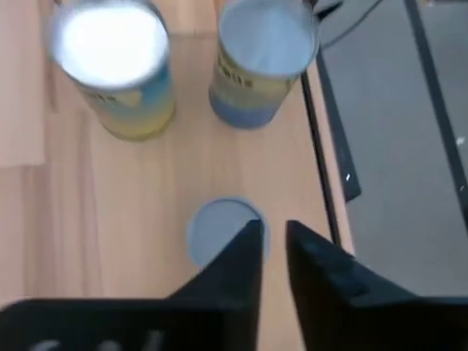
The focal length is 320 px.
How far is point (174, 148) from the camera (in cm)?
27.9
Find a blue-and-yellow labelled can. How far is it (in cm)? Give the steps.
Location: (109, 38)
Endpoints: (67, 74), (168, 64)
Apparent size = sqrt((168 - 67)**2 + (74 - 64)**2) = 101 px
True size ~ 5.7 cm
Depth = focal length * true size / apparent size = 320 * 5.7 / 101 = 18.1 cm
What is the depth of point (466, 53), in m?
1.56
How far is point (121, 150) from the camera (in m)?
0.27
